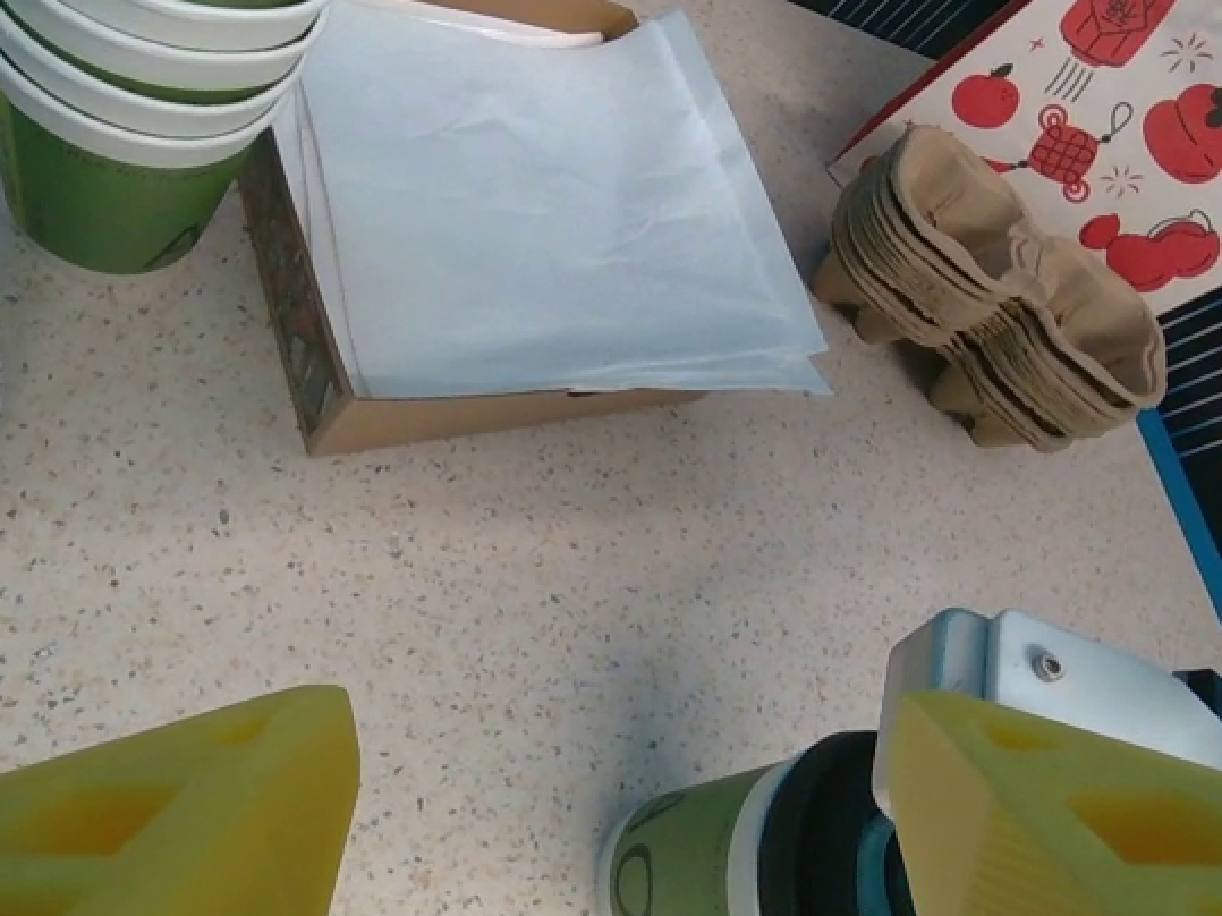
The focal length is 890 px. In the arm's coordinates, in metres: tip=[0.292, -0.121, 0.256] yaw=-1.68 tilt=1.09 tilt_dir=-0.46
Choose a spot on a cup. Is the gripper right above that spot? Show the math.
Cup: at (679, 874)
Going straight down, the gripper lands at: (200, 837)
Error right in the picture ≈ 0.139 m
Error up in the picture ≈ -0.008 m
Picture right, in the arm's axes = (cos(yaw), sin(yaw)) = (cos(-1.68), sin(-1.68)) = (-0.109, -0.994)
Picture up, in the arm's axes = (-sin(yaw), cos(yaw)) = (0.994, -0.109)
Move = error right · picture right + error up · picture up = 0.139 · (-0.109, -0.994) + (-0.008) · (0.994, -0.109) = (-0.023, -0.137) m
Goal = tip + move = (0.292, -0.121) + (-0.023, -0.137) = (0.269, -0.258) m
Distance to move = √((-0.023)² + (-0.137)²) = 0.139 m
Lined up (within 0.02 m)? 0.139 ≥ 0.02, so no
